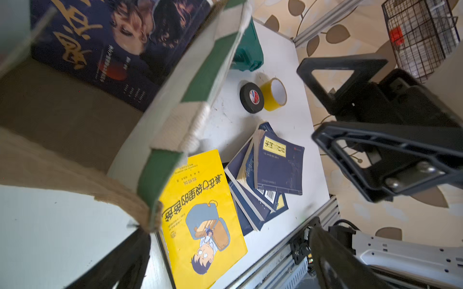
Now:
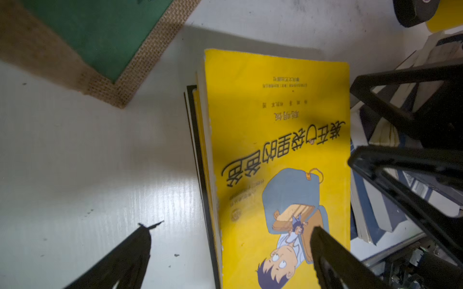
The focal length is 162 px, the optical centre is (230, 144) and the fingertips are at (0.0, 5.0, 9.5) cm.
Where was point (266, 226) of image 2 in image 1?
[191, 236]
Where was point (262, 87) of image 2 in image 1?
[175, 173]
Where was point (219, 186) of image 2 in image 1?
[161, 222]
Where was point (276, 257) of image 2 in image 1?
[201, 252]
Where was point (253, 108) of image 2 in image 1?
[172, 183]
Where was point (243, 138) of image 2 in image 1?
[170, 197]
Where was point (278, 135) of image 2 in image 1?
[188, 190]
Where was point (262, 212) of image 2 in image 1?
[187, 229]
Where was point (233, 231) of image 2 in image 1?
[173, 243]
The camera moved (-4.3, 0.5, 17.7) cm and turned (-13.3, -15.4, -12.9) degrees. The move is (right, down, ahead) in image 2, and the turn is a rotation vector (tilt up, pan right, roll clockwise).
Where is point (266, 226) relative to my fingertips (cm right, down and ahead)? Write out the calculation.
Match in image 1: (191, 236)
Lens distortion: small
Corrected for the turn = (191, 236) rotated by (13.3, 15.4, 12.9) degrees = (223, 184)
Disparity in x = 223 - 266 = -43 px
Pixels from centre = 223 - 230 = -7 px
Depth = (focal length * move right - pixels from centre * move ahead) / disparity = (162 * (-4.3) - (-7) * 17.7) / (-43) = (-696.6 - (-123.9)) / (-43) = -572.7 / (-43) = 13.3 cm
Right of the camera ~ 3.0 cm
Down from the camera ~ 6.4 cm
Offset = (right, down, depth) - fingertips = (3.0, 6.4, 13.3) - (0.0, 5.0, 9.5) = (3.0, 1.4, 3.8) cm
If I closed now, would that point be between the fingertips? no
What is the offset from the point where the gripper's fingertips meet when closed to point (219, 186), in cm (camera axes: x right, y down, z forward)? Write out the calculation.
Match in image 1: (161, 222)
Lens distortion: small, but non-square pixels can throw off triangulation
Depth ~ 10.9 cm
Right of the camera = (x - centre x) * depth / focal length = (219 - 230) * 10.9 / 162 = -0.7 cm
Down from the camera = (y - centre y) * depth / focal length = (186 - 144) * 10.9 / 162 = 2.8 cm
Offset = (right, down, depth) - fingertips = (-0.7, 2.8, 10.9) - (0.0, 5.0, 9.5) = (-0.7, -2.2, 1.4) cm
If I closed now, would that point be between the fingertips? no
